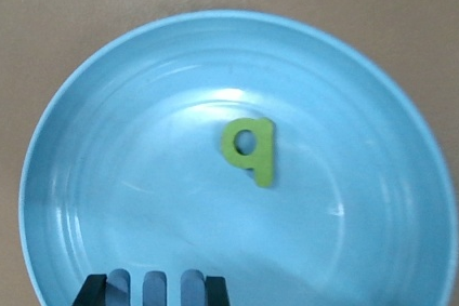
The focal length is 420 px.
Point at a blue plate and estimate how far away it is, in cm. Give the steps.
Location: (340, 251)
Endpoints: (21, 233), (449, 176)
Span in pixels = √((449 - 21)² + (233 - 176)²) = 432 px
Physical span ≈ 19.5 cm
Depth = focal length · physical span / span in pixels = 420 · 19.5 / 432 = 19.0 cm
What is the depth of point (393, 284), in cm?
18.8
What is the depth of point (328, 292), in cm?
20.3
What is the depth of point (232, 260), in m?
0.213
